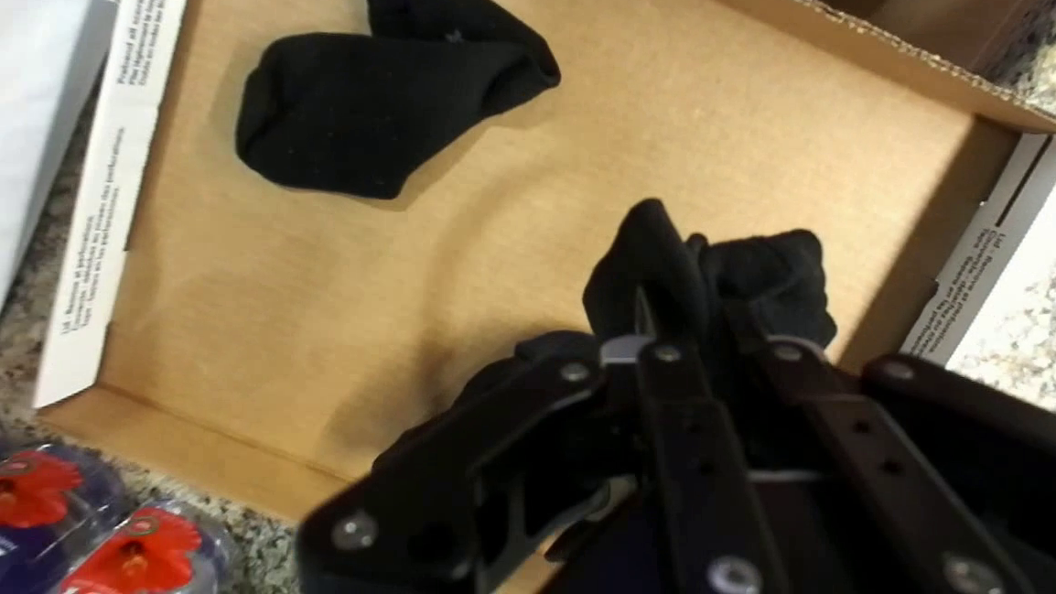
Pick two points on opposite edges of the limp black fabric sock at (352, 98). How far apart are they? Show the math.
True span ≈ 13.9 cm
Edges: (253, 168), (492, 2)
Apparent span = sqrt((492 - 253)^2 + (168 - 2)^2) = 291 px
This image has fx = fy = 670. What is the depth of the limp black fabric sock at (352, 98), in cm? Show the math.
Depth = focal length * true span / apparent span = 670 * 13.9 / 291 = 32.0 cm
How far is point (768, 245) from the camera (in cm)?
17.0
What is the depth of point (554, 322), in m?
0.352
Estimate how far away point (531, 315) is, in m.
0.351
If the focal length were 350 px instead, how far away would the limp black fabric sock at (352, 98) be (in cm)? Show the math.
Depth = focal length * true span / apparent span = 350 * 13.9 / 291 = 16.7 cm
